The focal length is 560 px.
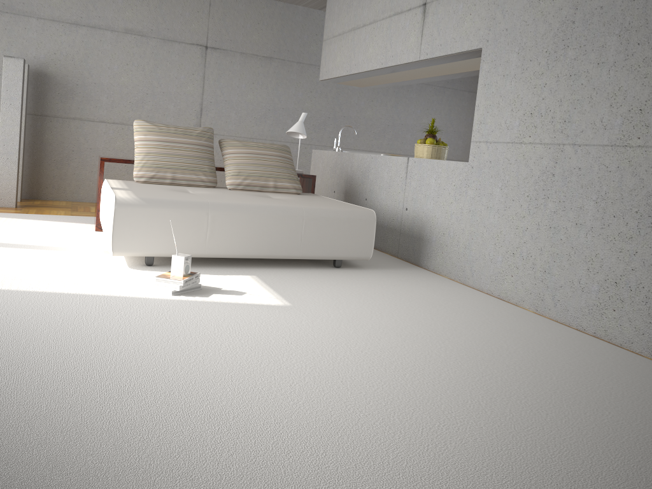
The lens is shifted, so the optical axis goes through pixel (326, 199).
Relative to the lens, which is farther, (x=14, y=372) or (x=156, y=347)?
(x=156, y=347)

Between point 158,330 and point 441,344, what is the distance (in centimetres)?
149

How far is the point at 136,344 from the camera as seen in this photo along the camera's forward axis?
8.49ft

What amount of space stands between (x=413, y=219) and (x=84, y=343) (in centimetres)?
352

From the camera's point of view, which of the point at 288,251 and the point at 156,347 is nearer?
the point at 156,347

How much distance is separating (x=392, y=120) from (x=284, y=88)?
1955mm

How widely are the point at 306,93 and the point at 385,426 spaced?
7097 mm

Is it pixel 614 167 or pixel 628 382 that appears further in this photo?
pixel 614 167

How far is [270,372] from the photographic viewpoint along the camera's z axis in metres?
2.42

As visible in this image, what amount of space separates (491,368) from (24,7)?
7064 mm

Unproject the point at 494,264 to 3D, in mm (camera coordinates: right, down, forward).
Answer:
(1308, 505, 4371)

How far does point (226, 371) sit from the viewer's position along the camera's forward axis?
7.83 feet

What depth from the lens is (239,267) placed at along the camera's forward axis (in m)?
4.48

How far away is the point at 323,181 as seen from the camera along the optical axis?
7441 millimetres

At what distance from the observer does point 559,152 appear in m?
3.85

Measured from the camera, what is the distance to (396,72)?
6.35 metres

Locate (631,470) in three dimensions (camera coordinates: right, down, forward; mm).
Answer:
(1031, 914, 1896)

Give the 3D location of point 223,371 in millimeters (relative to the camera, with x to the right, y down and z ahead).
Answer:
(-433, 729, 2385)

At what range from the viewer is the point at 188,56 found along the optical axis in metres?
7.91

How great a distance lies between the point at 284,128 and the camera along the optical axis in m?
8.60

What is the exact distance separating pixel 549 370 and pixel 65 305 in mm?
2558

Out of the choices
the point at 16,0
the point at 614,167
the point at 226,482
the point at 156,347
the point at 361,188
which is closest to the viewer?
the point at 226,482

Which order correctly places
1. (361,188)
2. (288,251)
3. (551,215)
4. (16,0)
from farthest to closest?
(16,0) → (361,188) → (288,251) → (551,215)
